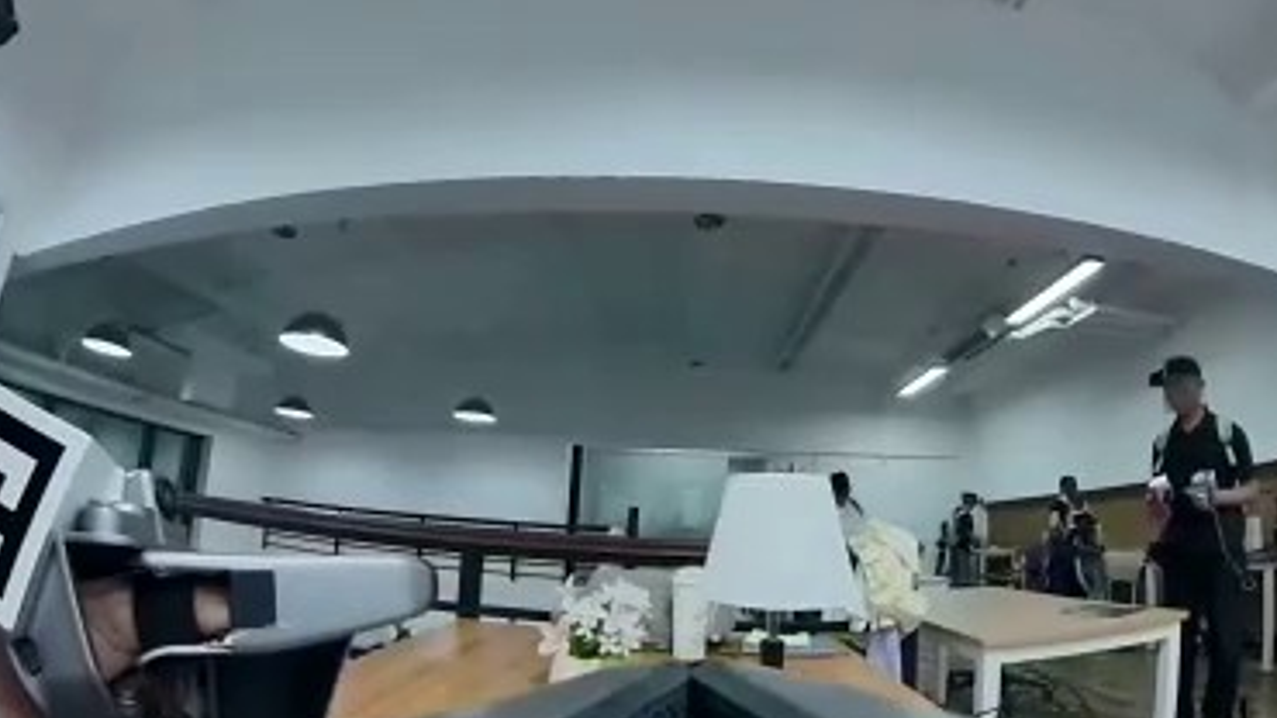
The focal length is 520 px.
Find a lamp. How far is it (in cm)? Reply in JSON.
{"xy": [774, 547], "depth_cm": 61.3}
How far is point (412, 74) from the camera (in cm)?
165.0
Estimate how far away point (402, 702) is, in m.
0.655
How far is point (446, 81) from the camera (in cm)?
164.4
